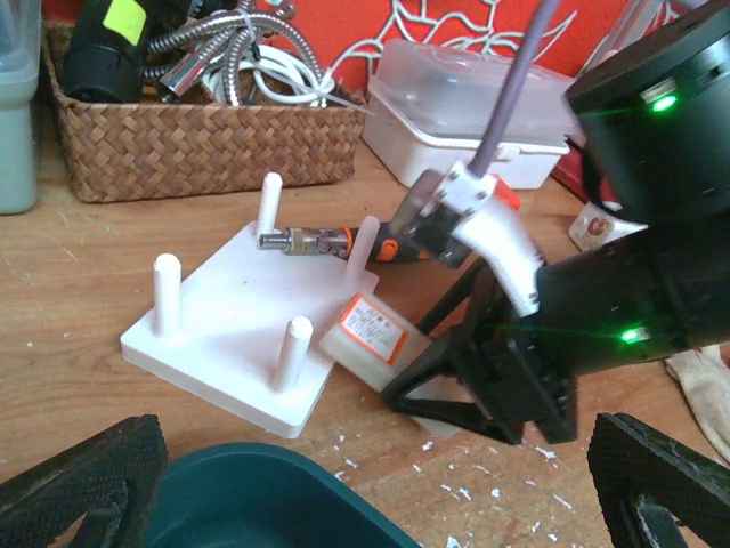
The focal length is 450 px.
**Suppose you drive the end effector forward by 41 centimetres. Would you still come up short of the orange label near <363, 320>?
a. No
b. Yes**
a

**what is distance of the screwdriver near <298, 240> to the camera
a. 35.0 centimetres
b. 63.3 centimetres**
a

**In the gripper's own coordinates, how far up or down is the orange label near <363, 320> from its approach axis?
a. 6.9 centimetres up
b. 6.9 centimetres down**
b

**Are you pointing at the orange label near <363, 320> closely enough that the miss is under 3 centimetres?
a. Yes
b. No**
b

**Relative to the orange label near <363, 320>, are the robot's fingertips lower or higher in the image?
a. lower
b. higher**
a

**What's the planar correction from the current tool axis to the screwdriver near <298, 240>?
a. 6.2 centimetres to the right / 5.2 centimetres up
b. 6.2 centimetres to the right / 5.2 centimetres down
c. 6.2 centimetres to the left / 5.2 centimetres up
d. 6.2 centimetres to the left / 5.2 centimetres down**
d

